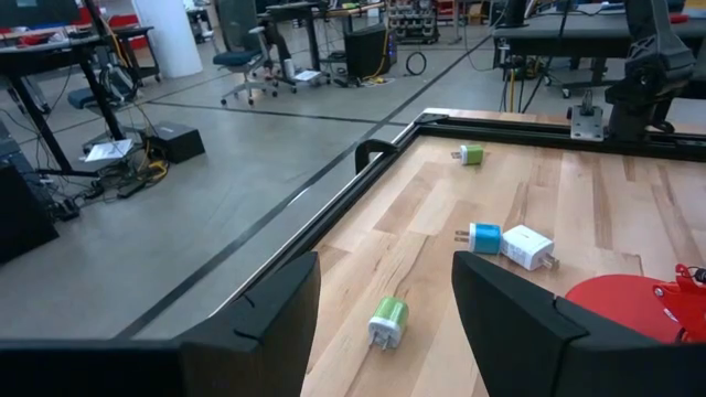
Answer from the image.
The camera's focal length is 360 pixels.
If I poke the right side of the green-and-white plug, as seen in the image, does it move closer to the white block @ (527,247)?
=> No.
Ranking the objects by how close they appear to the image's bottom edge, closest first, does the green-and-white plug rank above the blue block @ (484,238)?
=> Yes.
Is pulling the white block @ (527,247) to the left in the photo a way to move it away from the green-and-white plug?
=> No.
